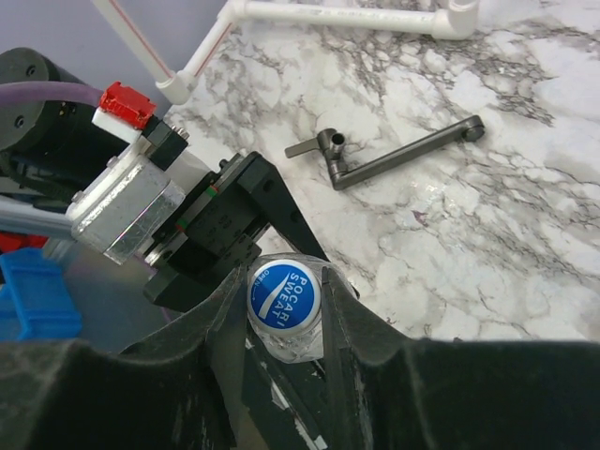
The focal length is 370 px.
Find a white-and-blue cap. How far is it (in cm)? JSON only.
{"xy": [284, 290], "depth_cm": 13.0}
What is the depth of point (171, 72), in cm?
52.5
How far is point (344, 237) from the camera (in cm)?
49.7
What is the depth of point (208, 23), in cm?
69.7
